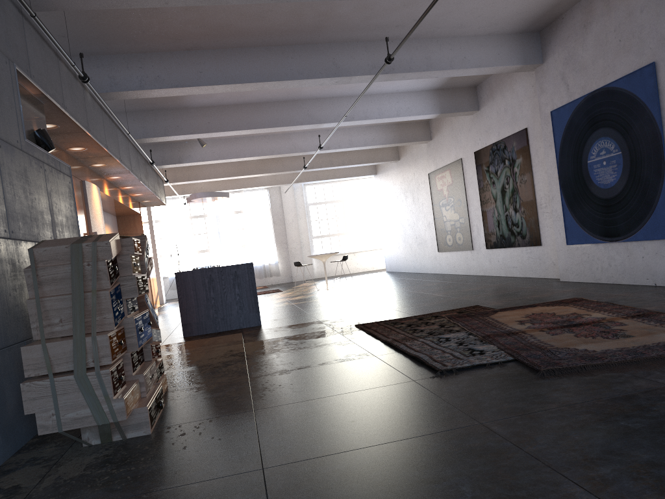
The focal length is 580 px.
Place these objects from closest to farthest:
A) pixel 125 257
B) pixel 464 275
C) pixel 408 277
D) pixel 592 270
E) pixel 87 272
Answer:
pixel 87 272 → pixel 125 257 → pixel 592 270 → pixel 464 275 → pixel 408 277

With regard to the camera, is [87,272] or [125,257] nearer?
[87,272]

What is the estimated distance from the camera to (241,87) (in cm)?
824

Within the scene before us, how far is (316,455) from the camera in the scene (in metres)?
2.77

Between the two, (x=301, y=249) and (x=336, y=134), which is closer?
(x=336, y=134)

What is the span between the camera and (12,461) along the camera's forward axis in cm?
332

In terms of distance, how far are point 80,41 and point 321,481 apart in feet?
22.4

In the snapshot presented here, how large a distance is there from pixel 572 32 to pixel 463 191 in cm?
531

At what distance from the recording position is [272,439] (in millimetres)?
3095

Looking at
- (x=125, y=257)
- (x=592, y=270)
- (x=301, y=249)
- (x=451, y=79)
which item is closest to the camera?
(x=125, y=257)

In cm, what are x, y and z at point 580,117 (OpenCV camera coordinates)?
(323, -210, 832)

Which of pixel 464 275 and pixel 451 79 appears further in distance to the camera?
pixel 464 275

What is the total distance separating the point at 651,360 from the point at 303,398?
7.44 ft

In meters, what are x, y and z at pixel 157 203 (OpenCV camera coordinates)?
(-4.96, -1.45, 14.28)

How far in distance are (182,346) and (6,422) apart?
400cm

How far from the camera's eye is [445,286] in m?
11.3

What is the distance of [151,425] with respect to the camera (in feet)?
11.7

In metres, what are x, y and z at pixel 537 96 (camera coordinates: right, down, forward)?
(3.06, -2.81, 9.76)

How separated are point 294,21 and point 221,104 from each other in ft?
12.5

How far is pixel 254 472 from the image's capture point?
8.67 feet

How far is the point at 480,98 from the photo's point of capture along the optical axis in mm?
11828

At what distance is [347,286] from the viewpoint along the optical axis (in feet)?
50.4

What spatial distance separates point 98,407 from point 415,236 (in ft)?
46.8
